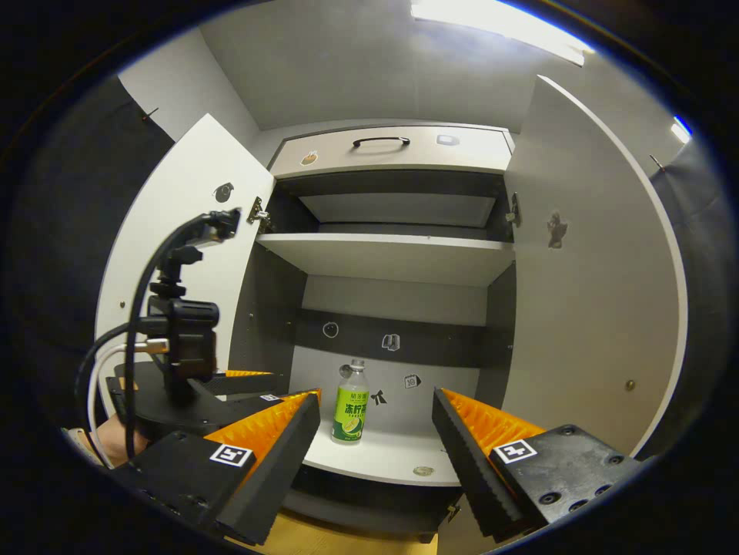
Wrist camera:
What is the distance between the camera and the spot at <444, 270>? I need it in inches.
19.3
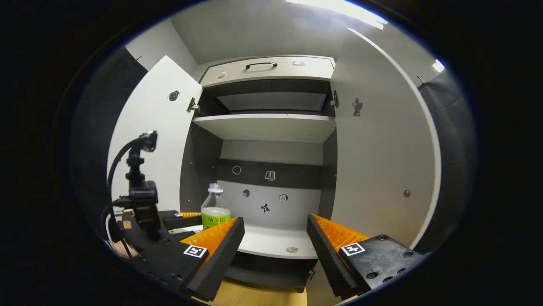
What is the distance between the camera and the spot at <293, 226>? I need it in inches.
21.0
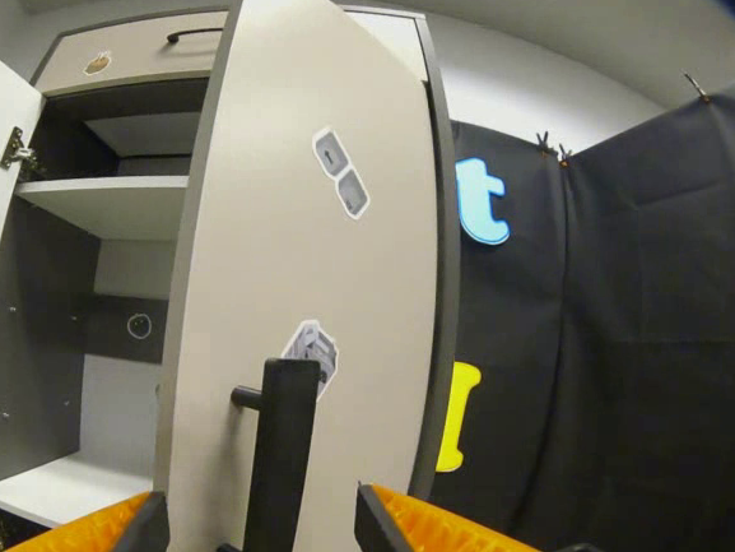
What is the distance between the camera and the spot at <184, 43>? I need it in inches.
15.7
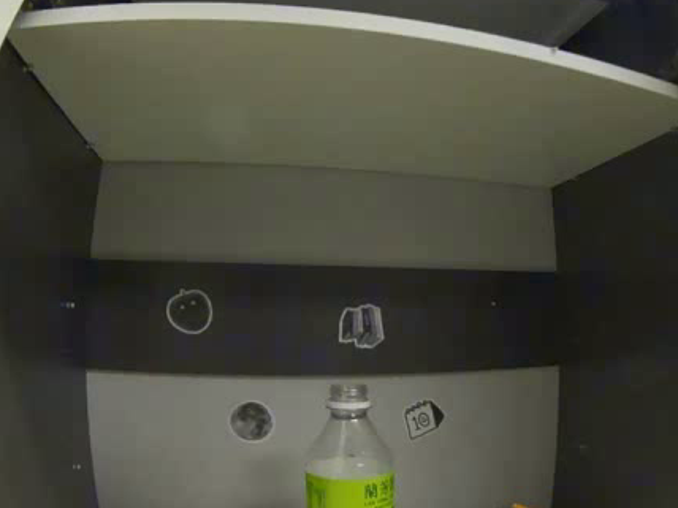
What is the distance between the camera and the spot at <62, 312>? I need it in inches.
15.1
